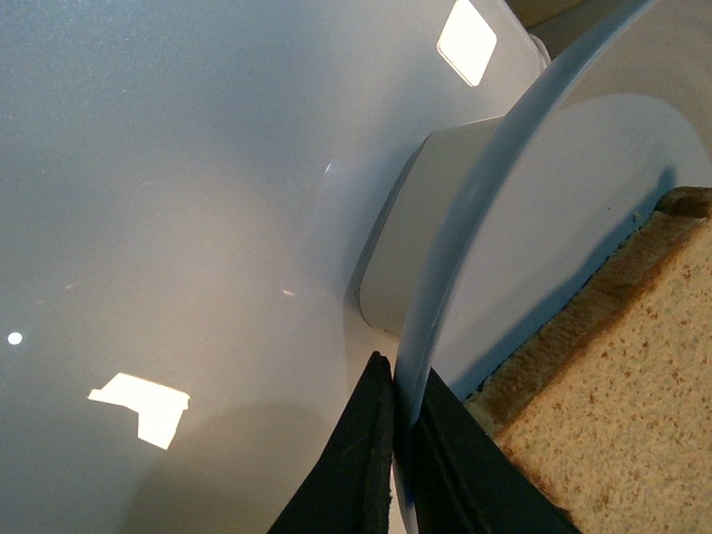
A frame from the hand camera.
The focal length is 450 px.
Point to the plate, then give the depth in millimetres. (x=556, y=210), 125 mm
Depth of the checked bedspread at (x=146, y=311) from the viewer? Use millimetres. checked bedspread not found
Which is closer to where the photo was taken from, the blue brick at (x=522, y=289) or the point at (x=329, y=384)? blue brick not visible
